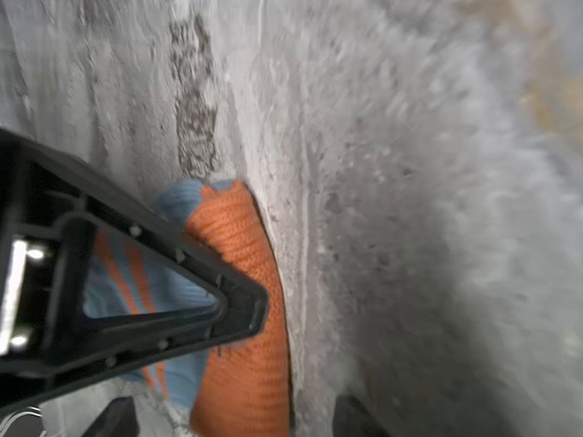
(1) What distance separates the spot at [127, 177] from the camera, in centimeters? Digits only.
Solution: 17.5
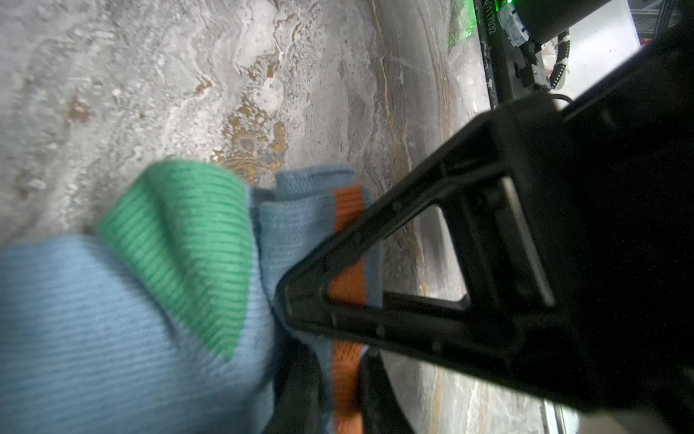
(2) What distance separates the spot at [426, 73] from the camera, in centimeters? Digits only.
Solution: 16.0
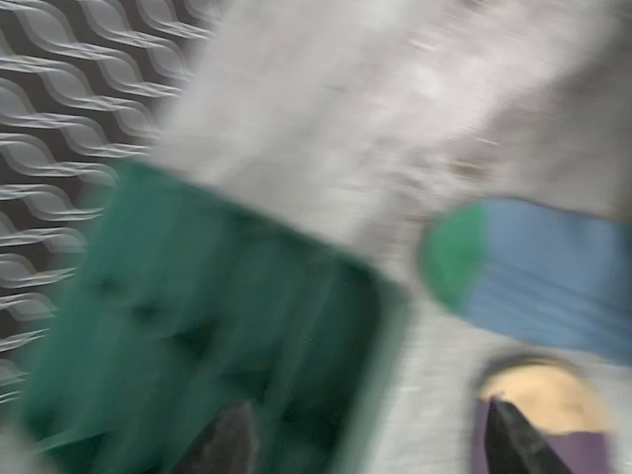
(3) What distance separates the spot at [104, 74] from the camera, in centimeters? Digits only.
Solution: 50.1
